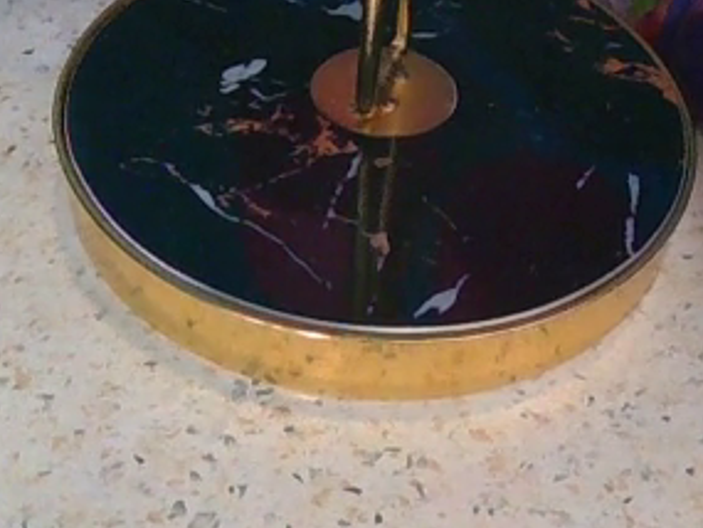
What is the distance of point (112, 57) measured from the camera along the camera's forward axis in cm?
24.0

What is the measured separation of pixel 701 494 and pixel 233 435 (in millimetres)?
94

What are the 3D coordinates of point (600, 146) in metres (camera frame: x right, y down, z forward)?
(0.059, -0.028, 0.225)

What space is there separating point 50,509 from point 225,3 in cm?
14.0

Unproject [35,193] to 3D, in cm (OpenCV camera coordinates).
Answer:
(-7.6, -1.7, 23.6)

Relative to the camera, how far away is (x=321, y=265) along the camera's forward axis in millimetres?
197

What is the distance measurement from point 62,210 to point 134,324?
0.040m

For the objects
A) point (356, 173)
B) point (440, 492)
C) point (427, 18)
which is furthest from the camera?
point (427, 18)

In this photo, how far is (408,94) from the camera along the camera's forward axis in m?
0.235

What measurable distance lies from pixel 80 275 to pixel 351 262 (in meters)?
0.064

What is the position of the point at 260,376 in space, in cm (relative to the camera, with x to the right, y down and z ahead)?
(-1.8, 2.3, 20.0)

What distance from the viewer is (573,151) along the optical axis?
22.4 cm

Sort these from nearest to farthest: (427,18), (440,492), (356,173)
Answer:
(440,492) → (356,173) → (427,18)

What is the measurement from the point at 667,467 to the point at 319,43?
0.135m

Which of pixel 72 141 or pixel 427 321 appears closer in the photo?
pixel 427 321

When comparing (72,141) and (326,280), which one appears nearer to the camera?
(326,280)

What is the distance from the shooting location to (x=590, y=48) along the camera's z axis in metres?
0.252

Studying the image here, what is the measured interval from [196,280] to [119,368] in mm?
27

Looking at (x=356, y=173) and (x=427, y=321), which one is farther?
(x=356, y=173)

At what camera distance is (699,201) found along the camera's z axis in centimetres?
24.5

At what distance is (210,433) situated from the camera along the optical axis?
194 mm

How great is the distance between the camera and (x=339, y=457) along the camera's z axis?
0.191m

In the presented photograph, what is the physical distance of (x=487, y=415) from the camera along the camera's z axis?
199mm
